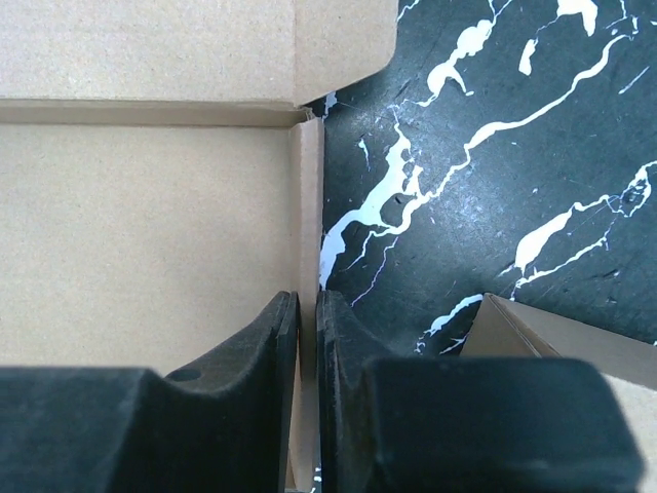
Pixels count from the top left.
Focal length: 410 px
### Is the box at column 507, row 328 inside 10 centimeters of the manipulator's finger tips? Answer yes or no.
yes

